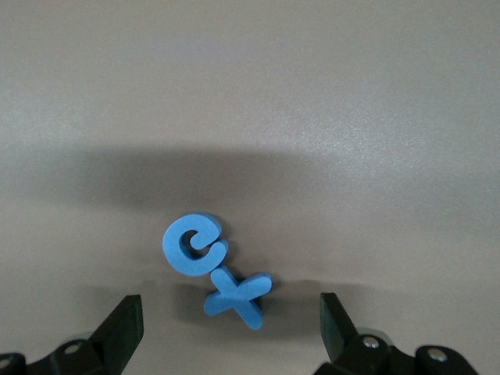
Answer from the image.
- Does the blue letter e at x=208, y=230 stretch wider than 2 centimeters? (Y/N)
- Y.
